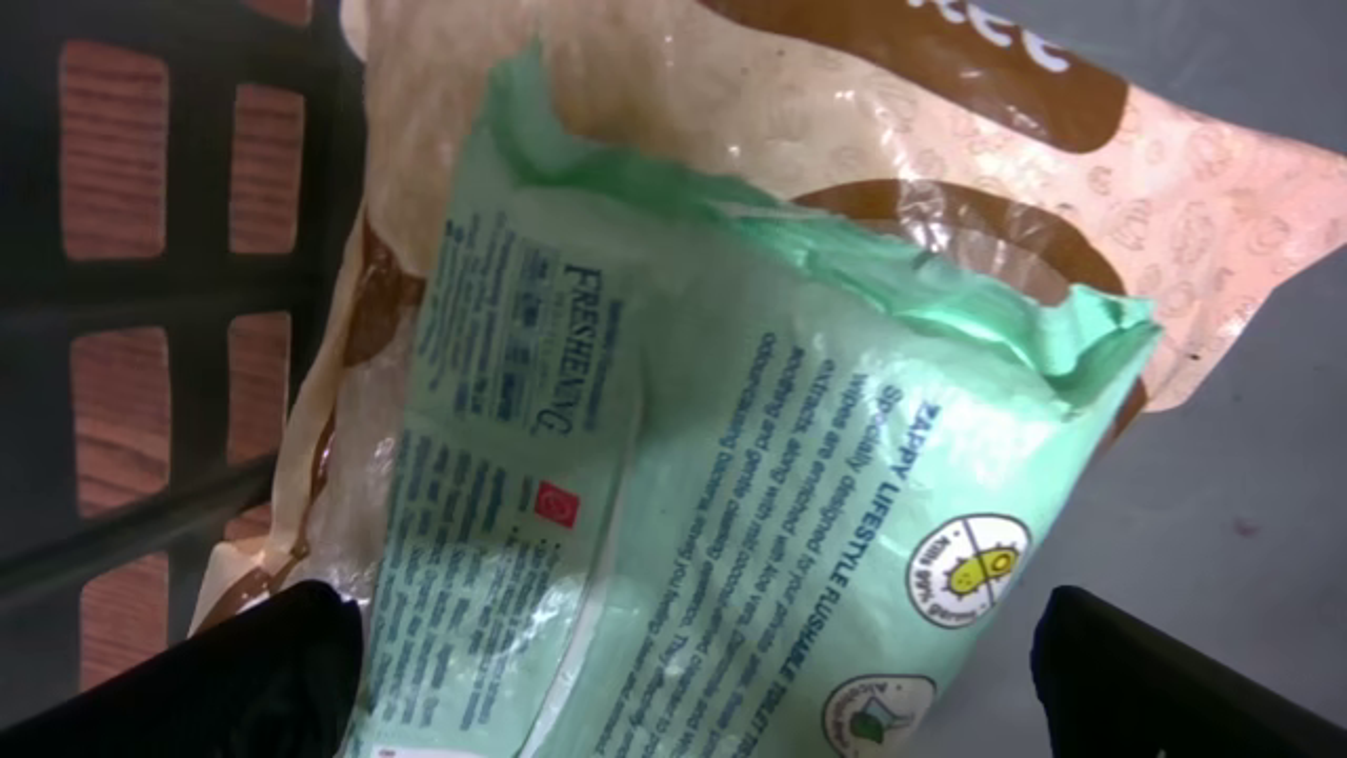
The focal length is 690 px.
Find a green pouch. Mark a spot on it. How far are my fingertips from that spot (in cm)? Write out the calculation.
Where the fingertips would meet: at (669, 622), depth ≈ 9.5 cm
Green pouch: at (754, 430), depth ≈ 6.7 cm
Ahead = object depth − fingertip depth = 6.7 − 9.5 = -2.8 cm
Right of the fingertips ≈ 0.9 cm
Down from the fingertips ≈ -2.9 cm
Straight-line distance = √(ahead² + right² + down²) = √((-2.8)² + 0.9² + (-2.9)²) = 4.1 cm
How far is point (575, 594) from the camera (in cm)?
8.1
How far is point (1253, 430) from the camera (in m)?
0.115
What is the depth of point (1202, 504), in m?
0.120
